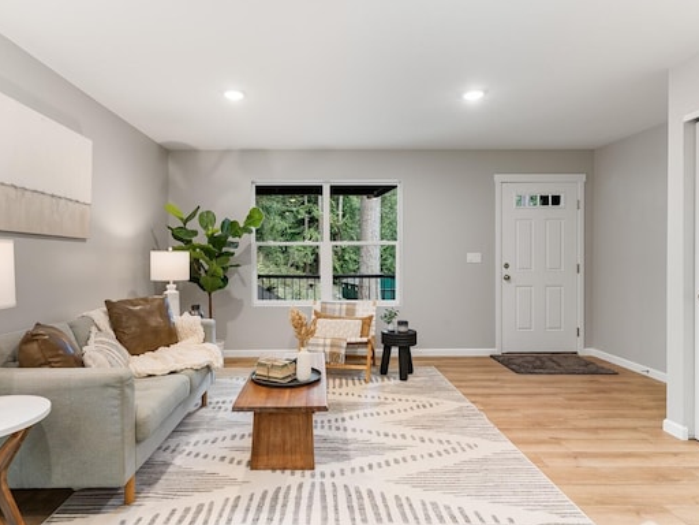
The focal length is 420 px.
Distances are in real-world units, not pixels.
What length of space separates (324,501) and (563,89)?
3312 mm

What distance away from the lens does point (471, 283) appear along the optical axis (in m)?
5.20

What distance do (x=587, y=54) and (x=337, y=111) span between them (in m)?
1.84

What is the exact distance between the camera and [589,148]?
520cm

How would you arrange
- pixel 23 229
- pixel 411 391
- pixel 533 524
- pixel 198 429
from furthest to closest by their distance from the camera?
pixel 411 391 → pixel 198 429 → pixel 23 229 → pixel 533 524

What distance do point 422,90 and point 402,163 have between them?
1.86 metres

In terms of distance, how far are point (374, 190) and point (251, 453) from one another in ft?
11.8

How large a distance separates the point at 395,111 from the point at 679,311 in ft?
8.34

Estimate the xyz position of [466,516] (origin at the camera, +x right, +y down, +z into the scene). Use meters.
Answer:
(0.53, 1.16, 1.97)

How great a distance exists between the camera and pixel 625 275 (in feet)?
15.6

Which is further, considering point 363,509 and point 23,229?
point 23,229

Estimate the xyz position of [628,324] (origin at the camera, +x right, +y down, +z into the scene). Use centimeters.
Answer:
(299, 67, 473)

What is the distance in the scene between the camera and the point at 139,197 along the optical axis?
4.11 meters

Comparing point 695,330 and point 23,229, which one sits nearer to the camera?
point 23,229

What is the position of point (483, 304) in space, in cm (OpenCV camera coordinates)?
(161, 50, 521)

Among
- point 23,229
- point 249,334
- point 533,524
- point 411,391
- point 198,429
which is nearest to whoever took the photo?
point 533,524

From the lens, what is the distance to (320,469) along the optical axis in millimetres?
2344

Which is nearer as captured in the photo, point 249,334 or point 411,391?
point 411,391

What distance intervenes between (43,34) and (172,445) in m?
2.54

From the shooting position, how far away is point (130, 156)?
3895 millimetres

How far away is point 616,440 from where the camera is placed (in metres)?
2.85

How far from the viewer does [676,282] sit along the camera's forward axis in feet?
9.61

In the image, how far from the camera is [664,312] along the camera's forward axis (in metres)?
4.26
